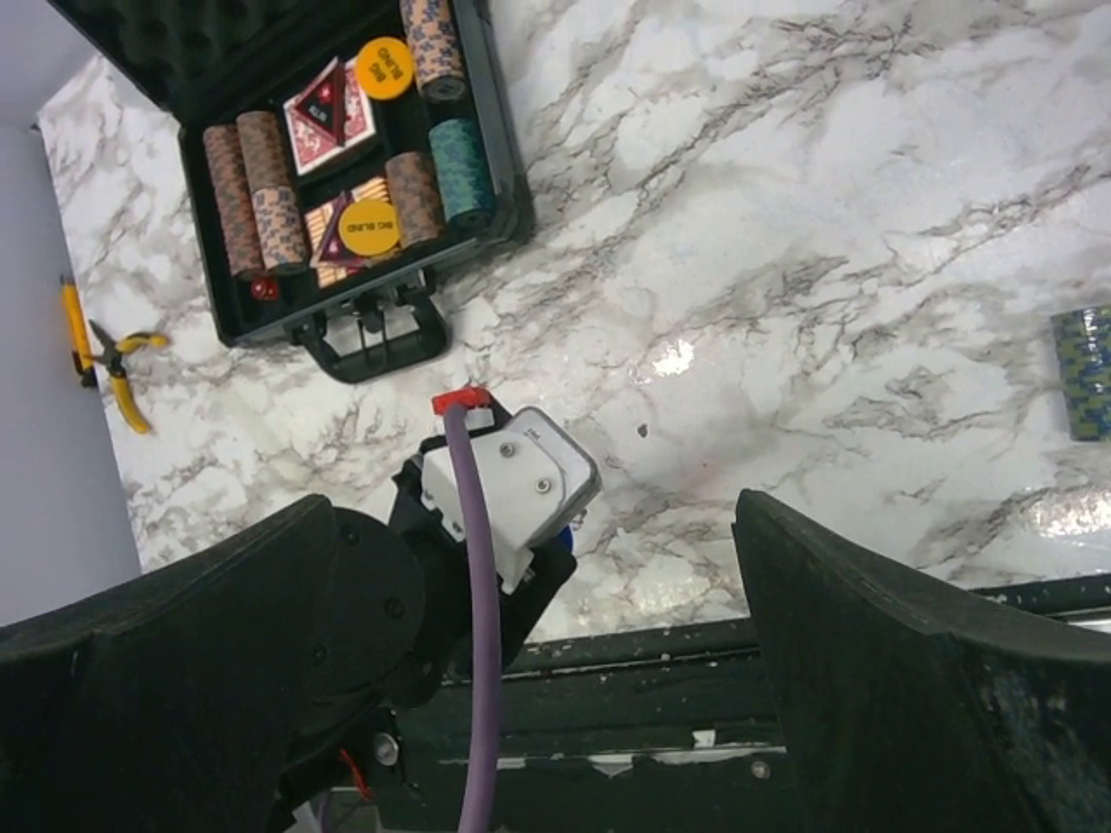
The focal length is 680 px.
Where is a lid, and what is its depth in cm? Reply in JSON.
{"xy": [176, 47], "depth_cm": 57.8}
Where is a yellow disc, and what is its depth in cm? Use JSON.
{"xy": [384, 65], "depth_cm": 53.4}
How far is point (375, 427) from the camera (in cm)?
59.9
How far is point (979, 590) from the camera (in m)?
0.392
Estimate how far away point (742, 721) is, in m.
0.466
